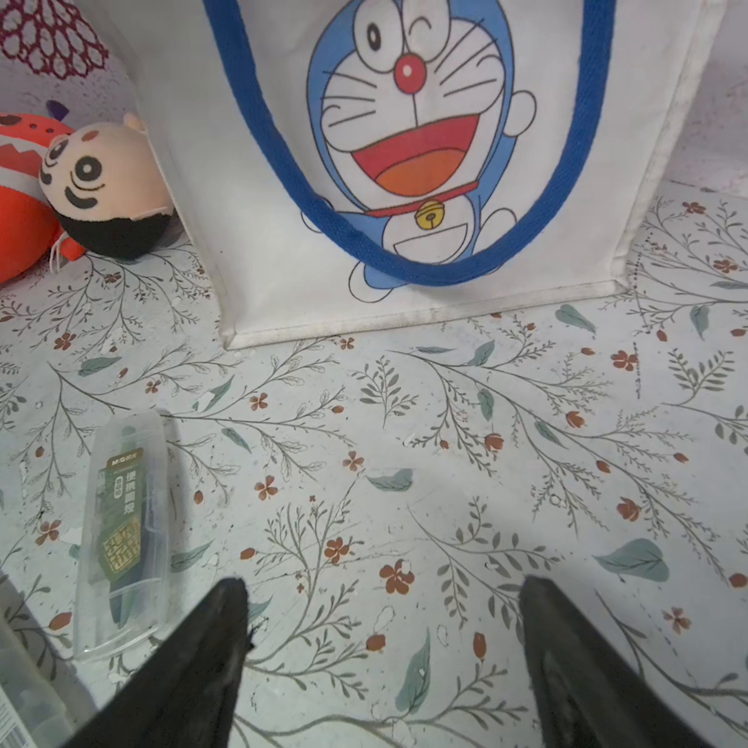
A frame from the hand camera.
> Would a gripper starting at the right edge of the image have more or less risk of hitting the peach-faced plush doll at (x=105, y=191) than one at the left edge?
Less.
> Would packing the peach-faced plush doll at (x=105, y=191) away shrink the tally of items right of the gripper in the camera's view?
No.
